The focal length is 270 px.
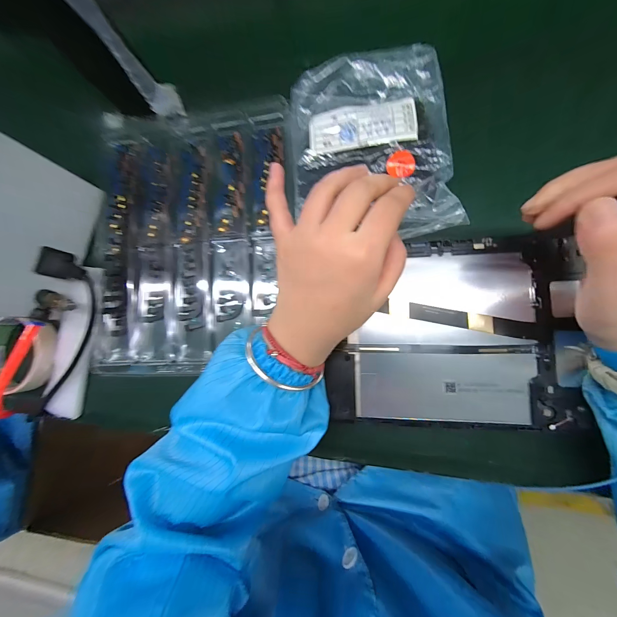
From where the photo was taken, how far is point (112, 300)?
0.298 meters

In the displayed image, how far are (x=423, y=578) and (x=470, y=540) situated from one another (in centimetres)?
13.9

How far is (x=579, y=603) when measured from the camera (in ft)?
1.166

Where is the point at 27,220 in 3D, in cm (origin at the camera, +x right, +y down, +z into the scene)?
(-27.0, -8.4, 25.9)

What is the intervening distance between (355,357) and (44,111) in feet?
3.341

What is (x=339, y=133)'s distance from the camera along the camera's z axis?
0.841 feet

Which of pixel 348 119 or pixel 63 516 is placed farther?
pixel 63 516

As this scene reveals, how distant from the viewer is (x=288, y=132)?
27.8cm

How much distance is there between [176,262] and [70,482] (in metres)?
0.607

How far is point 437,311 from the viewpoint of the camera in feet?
0.718

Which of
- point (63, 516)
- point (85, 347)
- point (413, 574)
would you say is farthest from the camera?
point (63, 516)

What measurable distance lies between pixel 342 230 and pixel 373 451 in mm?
193

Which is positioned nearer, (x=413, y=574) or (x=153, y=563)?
(x=153, y=563)

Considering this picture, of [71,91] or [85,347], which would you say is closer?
[85,347]

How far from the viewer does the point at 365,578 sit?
23.9cm

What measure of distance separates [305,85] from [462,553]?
0.549 meters

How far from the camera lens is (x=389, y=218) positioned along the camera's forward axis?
0.500 feet

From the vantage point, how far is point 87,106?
78.7cm

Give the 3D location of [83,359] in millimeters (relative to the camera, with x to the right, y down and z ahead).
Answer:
(-237, 53, 282)

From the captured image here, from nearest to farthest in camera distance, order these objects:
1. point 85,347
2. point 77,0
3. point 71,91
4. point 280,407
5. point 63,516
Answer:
1. point 280,407
2. point 77,0
3. point 85,347
4. point 63,516
5. point 71,91

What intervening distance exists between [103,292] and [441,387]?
1.128 ft

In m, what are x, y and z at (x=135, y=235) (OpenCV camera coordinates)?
(-0.185, -0.079, 0.288)

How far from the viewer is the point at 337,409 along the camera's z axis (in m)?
0.221
